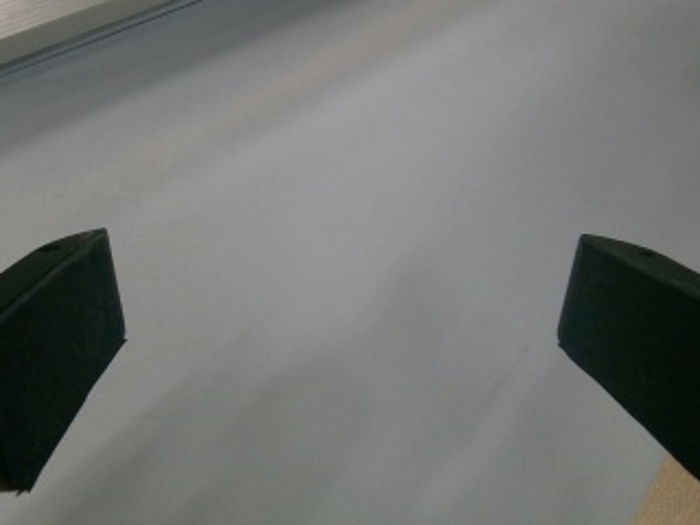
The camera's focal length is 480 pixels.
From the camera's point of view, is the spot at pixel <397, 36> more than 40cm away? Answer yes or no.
No
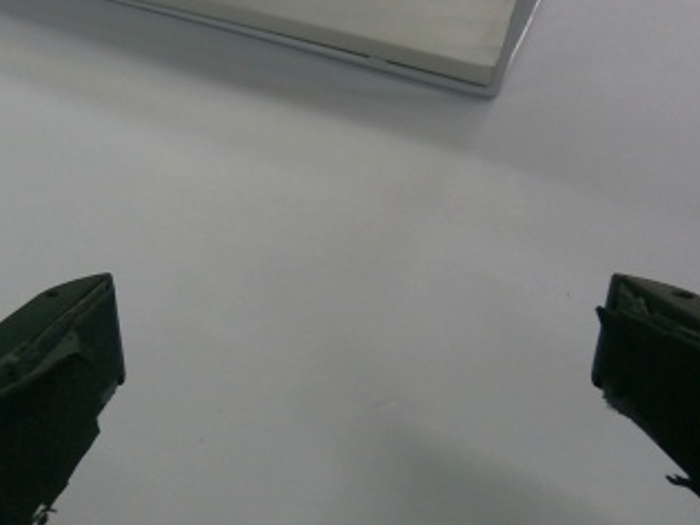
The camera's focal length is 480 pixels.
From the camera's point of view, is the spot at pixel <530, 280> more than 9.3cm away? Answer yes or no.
Yes
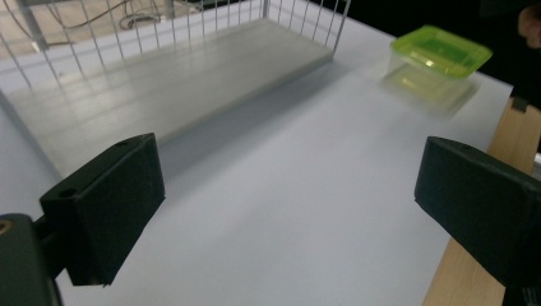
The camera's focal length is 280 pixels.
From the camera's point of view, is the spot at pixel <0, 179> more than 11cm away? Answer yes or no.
Yes
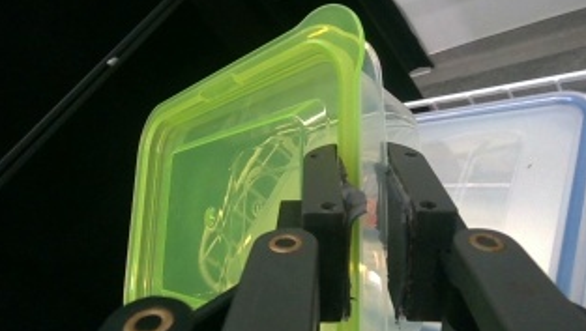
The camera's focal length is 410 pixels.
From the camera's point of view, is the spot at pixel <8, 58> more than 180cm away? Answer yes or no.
No
